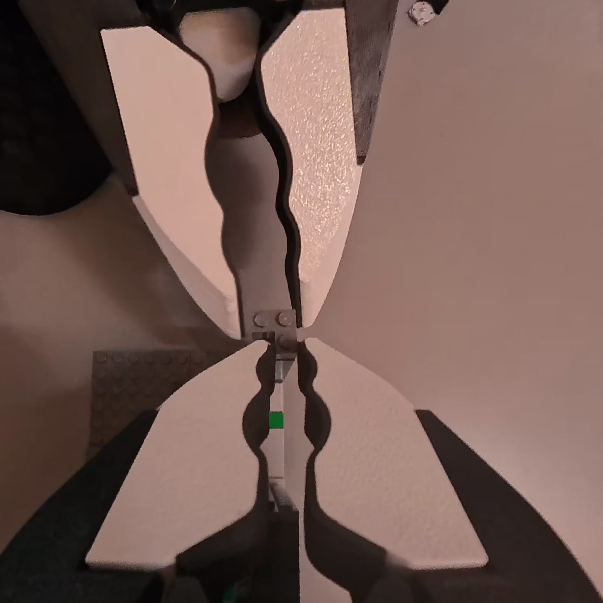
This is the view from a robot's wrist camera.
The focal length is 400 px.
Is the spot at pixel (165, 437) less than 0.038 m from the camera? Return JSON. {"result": false}
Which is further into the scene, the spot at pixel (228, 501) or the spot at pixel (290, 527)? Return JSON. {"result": "spot at pixel (290, 527)"}
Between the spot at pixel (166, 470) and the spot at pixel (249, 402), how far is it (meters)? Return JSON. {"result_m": 0.026}
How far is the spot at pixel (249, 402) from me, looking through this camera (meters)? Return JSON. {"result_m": 0.094}
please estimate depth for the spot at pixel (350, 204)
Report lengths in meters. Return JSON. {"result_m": 0.140}
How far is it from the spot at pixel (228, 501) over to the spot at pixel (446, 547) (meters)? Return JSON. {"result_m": 0.038}
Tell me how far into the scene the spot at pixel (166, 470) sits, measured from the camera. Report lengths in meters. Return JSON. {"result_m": 0.073}
